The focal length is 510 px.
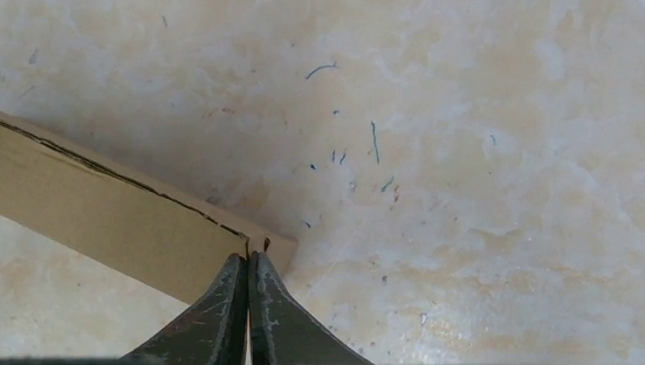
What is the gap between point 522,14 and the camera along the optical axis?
31.0 cm

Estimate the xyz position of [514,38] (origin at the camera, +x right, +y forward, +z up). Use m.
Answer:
(0.110, 0.309, 0.084)

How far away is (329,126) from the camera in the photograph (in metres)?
0.304

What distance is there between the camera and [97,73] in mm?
310

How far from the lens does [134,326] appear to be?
292mm

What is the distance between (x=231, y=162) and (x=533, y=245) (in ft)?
0.583

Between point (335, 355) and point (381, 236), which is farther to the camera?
point (381, 236)

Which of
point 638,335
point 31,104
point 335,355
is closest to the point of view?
point 335,355

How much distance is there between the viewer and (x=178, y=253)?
16.2 cm

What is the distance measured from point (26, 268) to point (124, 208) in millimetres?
185

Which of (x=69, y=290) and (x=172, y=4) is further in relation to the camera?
(x=172, y=4)

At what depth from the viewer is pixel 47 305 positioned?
29.4 centimetres

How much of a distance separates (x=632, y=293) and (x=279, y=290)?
0.833ft

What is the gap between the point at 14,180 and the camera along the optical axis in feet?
0.544

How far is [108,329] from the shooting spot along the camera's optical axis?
29.2cm

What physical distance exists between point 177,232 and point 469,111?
0.662 ft

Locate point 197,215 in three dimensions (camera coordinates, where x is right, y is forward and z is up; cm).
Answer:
(-4.1, 16.1, -1.1)

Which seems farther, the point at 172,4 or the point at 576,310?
the point at 172,4

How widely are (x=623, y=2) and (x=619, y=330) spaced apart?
0.602 ft

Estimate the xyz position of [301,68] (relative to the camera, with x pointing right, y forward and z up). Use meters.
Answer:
(-0.014, 0.309, 0.069)

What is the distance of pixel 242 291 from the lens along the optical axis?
0.114 meters

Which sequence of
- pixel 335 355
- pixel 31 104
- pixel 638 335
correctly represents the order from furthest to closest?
1. pixel 31 104
2. pixel 638 335
3. pixel 335 355

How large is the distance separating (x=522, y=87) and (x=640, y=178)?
0.080 meters
